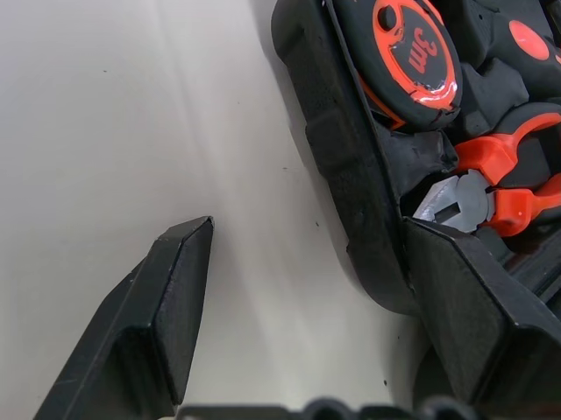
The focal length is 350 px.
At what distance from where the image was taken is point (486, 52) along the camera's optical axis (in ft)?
0.47

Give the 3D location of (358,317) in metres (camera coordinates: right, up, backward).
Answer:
(0.028, -0.038, -0.122)

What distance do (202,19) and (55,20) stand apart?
4.3cm

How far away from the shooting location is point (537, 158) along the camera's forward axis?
15.4cm

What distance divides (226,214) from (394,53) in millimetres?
74

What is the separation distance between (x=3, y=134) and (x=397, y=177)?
0.354ft

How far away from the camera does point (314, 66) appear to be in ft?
0.34

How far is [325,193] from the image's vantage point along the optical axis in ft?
0.41

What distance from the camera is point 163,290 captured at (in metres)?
0.07

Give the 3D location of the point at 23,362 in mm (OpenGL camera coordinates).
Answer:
(-57, -34, -75)

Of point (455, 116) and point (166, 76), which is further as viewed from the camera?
point (455, 116)

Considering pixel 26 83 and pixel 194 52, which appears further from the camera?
pixel 194 52

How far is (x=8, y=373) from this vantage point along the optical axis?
0.242ft

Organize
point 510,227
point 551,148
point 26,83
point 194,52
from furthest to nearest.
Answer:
point 551,148, point 510,227, point 194,52, point 26,83

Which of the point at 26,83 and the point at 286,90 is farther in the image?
the point at 286,90

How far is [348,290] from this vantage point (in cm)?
12.3

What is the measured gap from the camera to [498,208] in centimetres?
13.2

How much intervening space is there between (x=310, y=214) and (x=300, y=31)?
59 millimetres

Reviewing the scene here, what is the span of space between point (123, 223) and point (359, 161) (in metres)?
0.07

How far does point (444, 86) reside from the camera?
12.2 cm

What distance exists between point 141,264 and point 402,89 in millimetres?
93

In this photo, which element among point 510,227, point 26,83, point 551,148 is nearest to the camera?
point 26,83

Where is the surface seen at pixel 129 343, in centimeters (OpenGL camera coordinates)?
(-2.6, -2.3, -5.9)
